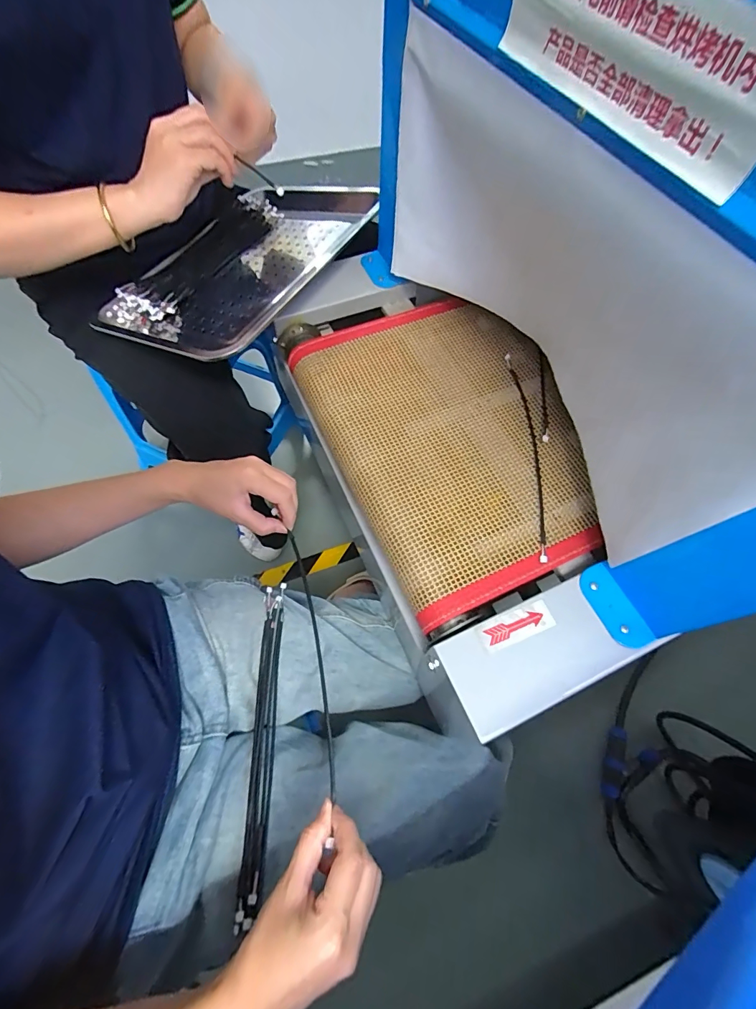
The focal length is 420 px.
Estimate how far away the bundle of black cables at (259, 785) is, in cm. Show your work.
Opposite edges: (277, 588), (246, 934)
Physical size: about 34.6 cm
Apparent size = sqrt((277 - 246)^2 + (934 - 588)^2) = 347 px
Depth = focal length * physical size / apparent size = 420 * 34.6 / 347 = 41.9 cm
